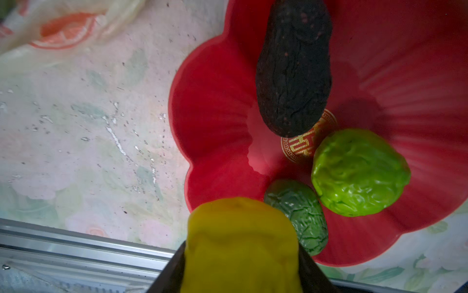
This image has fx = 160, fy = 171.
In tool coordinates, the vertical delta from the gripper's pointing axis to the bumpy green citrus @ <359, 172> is 2 cm up.
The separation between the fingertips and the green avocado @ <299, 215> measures 8 cm.
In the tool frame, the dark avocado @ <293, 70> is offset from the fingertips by 3 cm right, 8 cm up and 5 cm forward.
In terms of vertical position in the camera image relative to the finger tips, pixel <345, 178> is further up.
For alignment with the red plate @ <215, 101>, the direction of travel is left.
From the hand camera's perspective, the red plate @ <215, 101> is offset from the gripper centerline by 6 cm up.
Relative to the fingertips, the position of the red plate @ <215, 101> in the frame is higher.
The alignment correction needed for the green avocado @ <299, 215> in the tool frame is 6 cm right and 3 cm down.
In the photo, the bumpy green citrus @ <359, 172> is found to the right of the gripper.
